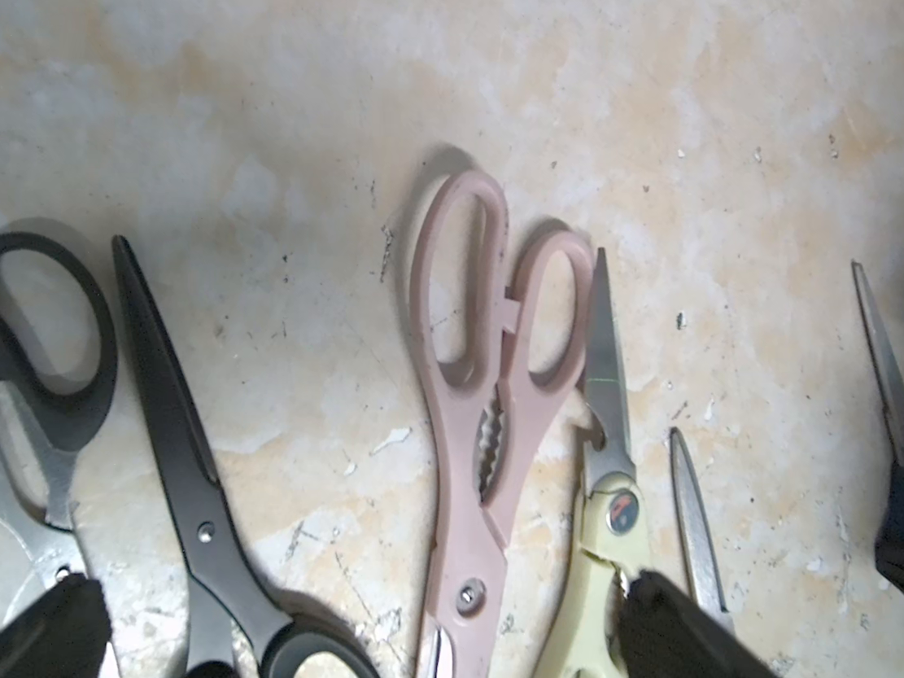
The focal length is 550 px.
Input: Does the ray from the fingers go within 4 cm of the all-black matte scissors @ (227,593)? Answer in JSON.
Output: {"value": false}
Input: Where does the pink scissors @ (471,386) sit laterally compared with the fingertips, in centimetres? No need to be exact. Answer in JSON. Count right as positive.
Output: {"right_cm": 3}
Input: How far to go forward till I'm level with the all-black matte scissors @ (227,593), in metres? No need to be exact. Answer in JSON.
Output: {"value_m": 0.03}
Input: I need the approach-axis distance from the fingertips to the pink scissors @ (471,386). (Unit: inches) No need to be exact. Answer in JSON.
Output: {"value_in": 3}
